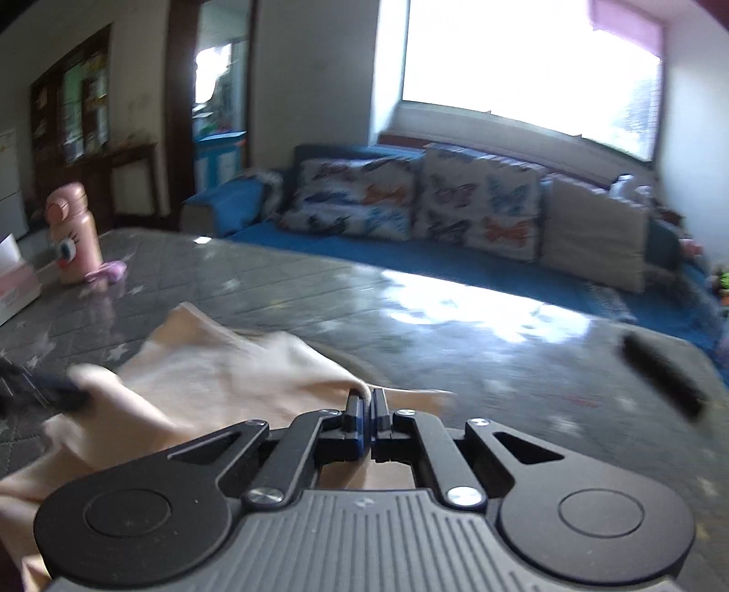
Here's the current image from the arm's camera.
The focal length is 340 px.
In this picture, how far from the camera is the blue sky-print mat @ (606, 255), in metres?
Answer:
blue sky-print mat not found
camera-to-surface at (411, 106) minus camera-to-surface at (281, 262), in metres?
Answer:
1.61 meters
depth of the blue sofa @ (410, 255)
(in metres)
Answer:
1.40 meters
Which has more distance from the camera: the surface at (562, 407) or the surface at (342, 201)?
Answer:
the surface at (342, 201)
